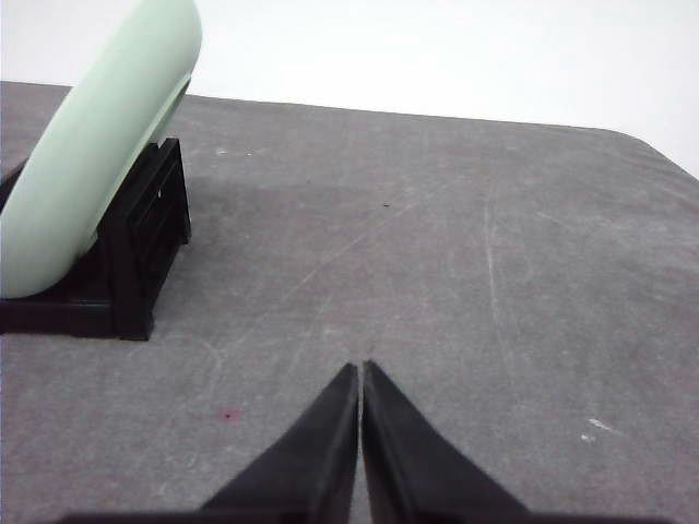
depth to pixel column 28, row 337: 28 centimeters
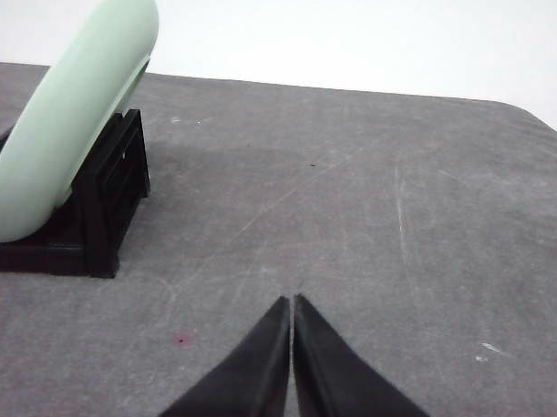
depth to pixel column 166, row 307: 27 centimeters
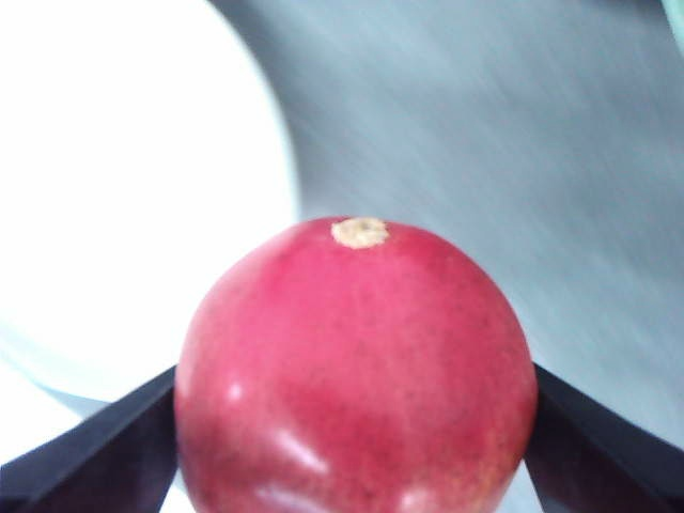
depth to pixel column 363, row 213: 21 centimeters
